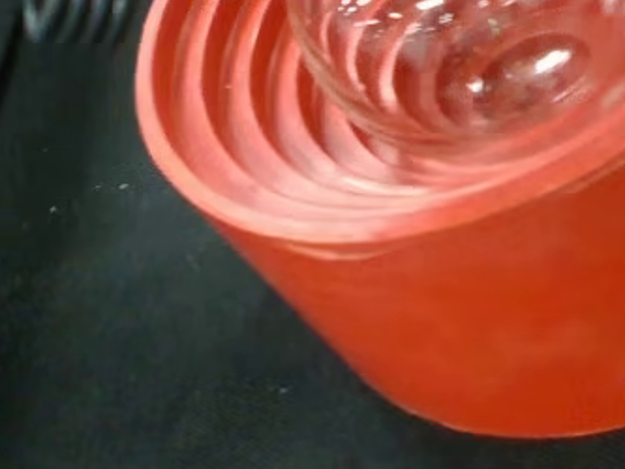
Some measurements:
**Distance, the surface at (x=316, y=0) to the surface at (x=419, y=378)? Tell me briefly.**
I get 2.0 inches.

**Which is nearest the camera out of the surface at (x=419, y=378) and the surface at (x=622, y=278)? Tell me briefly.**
The surface at (x=622, y=278), it seems.

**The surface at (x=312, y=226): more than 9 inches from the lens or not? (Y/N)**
N.

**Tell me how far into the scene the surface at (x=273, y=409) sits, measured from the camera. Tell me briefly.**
About 7.0 inches.

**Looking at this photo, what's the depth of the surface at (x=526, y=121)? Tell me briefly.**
5.8 inches or so.

